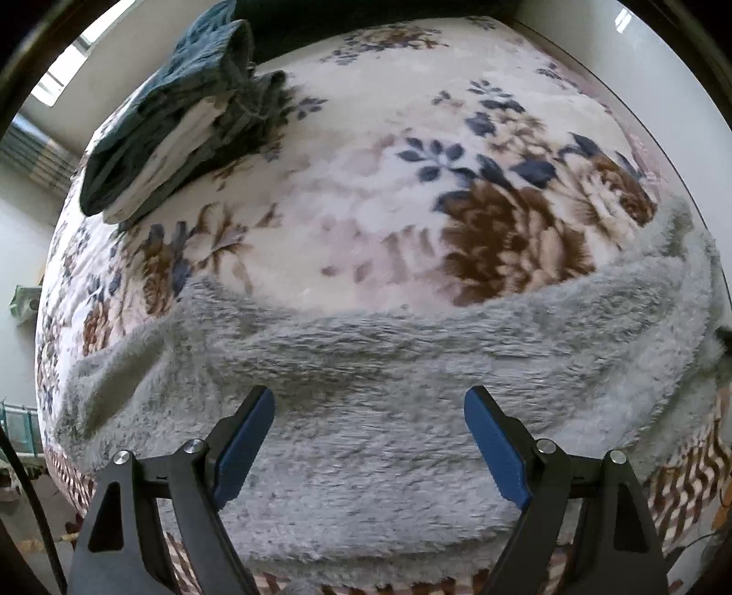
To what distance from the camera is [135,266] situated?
0.30 meters

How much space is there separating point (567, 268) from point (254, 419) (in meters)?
0.24

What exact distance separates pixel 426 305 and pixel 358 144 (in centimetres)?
18.8

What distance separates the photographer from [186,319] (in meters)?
0.20

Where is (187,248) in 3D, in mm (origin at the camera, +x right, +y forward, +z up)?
(-211, 273, 73)

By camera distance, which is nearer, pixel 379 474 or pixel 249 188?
pixel 379 474

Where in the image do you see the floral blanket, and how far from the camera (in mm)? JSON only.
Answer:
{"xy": [366, 183], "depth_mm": 243}

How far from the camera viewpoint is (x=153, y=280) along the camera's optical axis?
27.7 centimetres

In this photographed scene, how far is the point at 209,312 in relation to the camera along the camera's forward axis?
0.20m

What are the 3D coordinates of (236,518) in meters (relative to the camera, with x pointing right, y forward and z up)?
(-0.100, 0.152, -0.159)

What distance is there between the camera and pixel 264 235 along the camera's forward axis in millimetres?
250

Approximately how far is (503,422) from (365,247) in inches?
6.83

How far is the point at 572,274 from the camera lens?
7.33 inches

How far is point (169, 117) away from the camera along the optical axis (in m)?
0.20

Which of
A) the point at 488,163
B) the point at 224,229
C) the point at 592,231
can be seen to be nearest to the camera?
the point at 592,231

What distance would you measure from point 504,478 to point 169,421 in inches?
10.44

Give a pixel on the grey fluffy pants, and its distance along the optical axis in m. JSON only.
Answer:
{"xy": [389, 389], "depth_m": 0.169}

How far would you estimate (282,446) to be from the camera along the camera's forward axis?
175 millimetres

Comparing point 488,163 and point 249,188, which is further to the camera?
point 249,188
